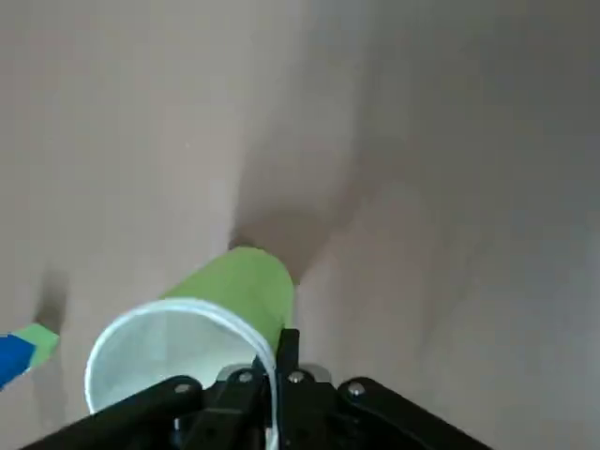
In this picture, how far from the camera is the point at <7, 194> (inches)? Estimated at 9.3 inches.
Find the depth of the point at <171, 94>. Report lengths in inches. Roughly 8.5 inches.
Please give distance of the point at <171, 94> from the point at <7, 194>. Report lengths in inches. About 5.1 inches, straight-line.
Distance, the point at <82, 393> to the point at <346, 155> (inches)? Looks like 9.7 inches.
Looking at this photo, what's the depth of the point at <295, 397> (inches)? That's 3.9 inches.
